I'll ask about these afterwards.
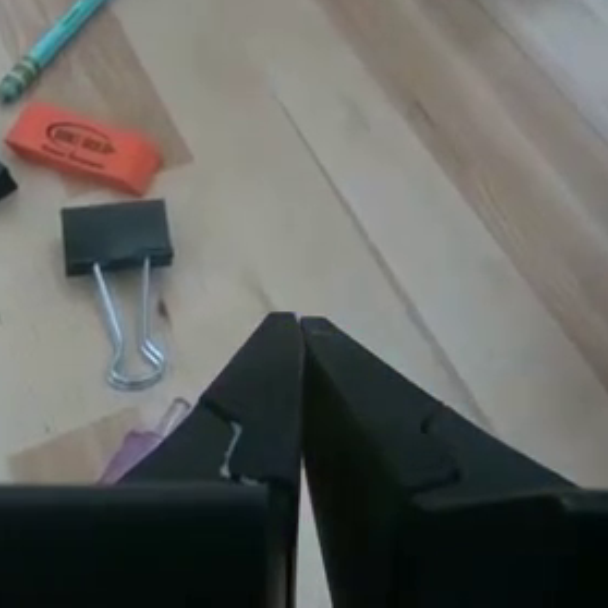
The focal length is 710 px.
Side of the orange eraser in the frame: left.
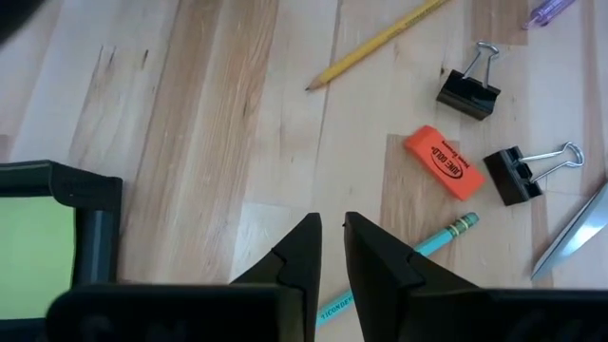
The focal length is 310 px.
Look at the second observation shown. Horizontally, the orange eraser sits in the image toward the right.
